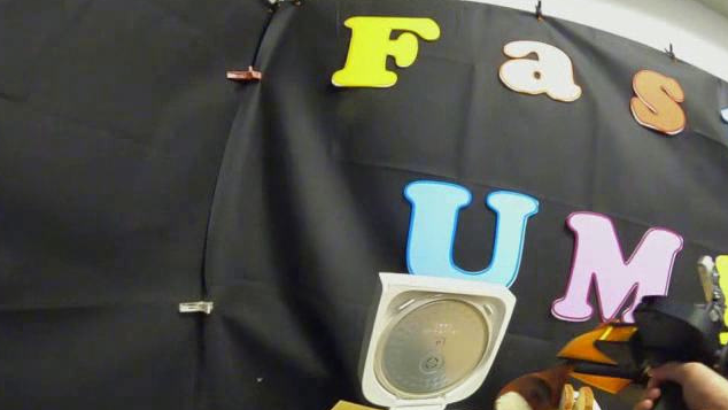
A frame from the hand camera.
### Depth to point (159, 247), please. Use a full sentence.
Looking through the camera, point (159, 247) is about 756 millimeters away.

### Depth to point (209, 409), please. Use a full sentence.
Looking through the camera, point (209, 409) is about 834 millimeters away.

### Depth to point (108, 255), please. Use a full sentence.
Looking through the camera, point (108, 255) is about 618 millimeters away.

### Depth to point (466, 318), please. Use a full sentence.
Looking through the camera, point (466, 318) is about 525 millimeters away.

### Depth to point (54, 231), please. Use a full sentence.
Looking through the camera, point (54, 231) is about 498 millimeters away.

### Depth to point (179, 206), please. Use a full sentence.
Looking through the camera, point (179, 206) is about 828 millimeters away.

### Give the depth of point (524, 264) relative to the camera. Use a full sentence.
The distance between the camera and point (524, 264) comes out to 829 millimeters.

